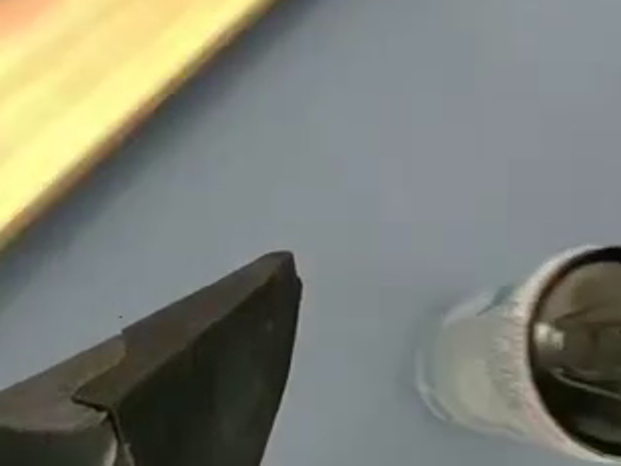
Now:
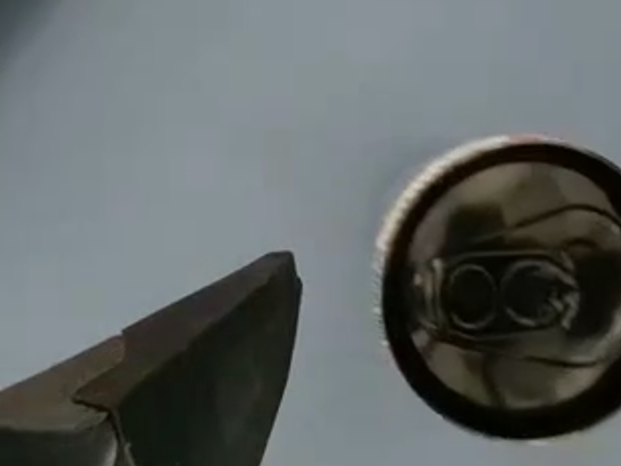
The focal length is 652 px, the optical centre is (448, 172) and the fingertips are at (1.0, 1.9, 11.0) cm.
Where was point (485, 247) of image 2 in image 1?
[588, 318]
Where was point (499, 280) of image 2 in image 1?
[601, 344]
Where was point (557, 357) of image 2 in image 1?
out of view
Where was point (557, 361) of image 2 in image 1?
out of view
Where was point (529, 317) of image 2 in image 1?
[620, 367]
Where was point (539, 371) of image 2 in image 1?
out of view
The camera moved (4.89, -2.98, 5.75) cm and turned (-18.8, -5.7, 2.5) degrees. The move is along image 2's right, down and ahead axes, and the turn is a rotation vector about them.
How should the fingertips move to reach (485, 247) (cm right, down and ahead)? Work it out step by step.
Match in image 1: (588, 318)
Lens distortion: small
With the camera's turn undone = (588, 318) rotated by (18.8, 5.7, -2.5) degrees = (657, 95)
Parallax in x = 657 − 485 = 172 px
Pixels from centre = 657 − 448 = 209 px
Depth = (focal length × move right − pixels from centre × move ahead) / parallax = (652 × 4.89 − 209 × 5.75) / 172 = (3188.28 − 1201.75) / 172 = 1986.53 / 172 = 11.5 cm
Right of the camera = (x − centre x) × depth / focal length = (485 − 448) × 11.5 / 652 = 0.7 cm
Down from the camera = (y − centre y) × depth / focal length = (247 − 172) × 11.5 / 652 = 1.3 cm
Offset = (right, down, depth) − fingertips = (0.7, 1.3, 11.5) − (1.0, 1.9, 11.0) = (-0.3, -0.6, 0.5) cm
Would closing now pinch that exact spot? maybe
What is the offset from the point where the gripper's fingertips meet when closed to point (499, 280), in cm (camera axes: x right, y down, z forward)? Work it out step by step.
Match in image 1: (601, 344)
Lens distortion: small
With the camera's turn undone = (601, 344) rotated by (18.8, 5.7, -2.5) degrees = (669, 120)
Parallax in x = 669 − 499 = 170 px
Pixels from centre = 669 − 448 = 221 px
Depth = (focal length × move right − pixels from centre × move ahead) / parallax = (652 × 4.89 − 221 × 5.75) / 170 = (3188.28 − 1270.75) / 170 = 1917.53 / 170 = 11.3 cm
Right of the camera = (x − centre x) × depth / focal length = (499 − 448) × 11.3 / 652 = 0.9 cm
Down from the camera = (y − centre y) × depth / focal length = (280 − 172) × 11.3 / 652 = 1.9 cm
Offset = (right, down, depth) − fingertips = (0.9, 1.9, 11.3) − (1.0, 1.9, 11.0) = (-0.1, 0.0, 0.3) cm
Would closing now pinch that exact spot? yes
